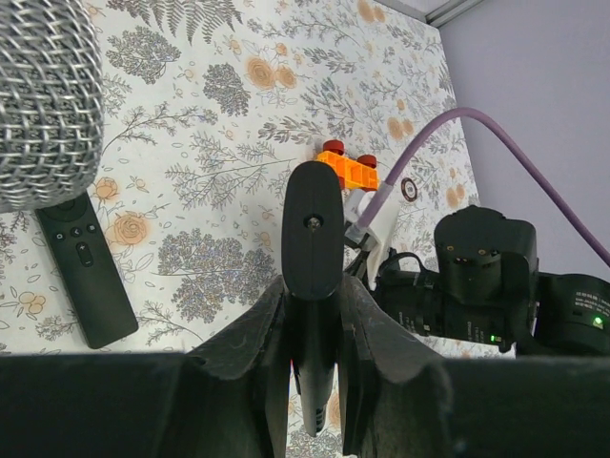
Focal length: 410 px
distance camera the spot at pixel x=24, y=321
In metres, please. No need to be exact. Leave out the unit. 0.30
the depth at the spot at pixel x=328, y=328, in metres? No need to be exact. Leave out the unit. 0.11
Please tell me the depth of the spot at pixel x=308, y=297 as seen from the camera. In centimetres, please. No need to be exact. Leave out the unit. 9
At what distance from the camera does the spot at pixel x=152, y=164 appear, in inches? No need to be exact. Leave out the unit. 15
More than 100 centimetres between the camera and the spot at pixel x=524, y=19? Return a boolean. False
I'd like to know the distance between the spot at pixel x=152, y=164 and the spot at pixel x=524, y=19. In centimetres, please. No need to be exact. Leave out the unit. 74
